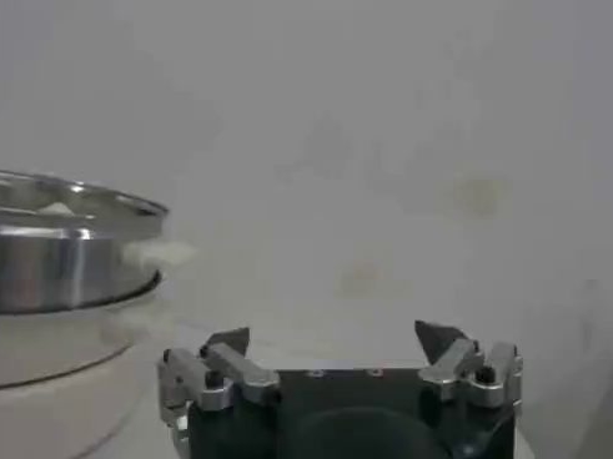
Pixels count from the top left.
**camera to the steamer @ (15, 257) distance pls
Tell me briefly.**
Looks like 11.1 inches.

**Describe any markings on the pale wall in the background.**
The wall has a few faint yellowish-brown stains and greyish smudges.

**Tell me the distance from the camera to point (301, 67). Tell me briefly.**
The depth is 25.6 inches.

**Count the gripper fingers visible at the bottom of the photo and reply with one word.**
Two

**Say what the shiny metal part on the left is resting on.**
It is resting on top of a white, rounded, tiered body.

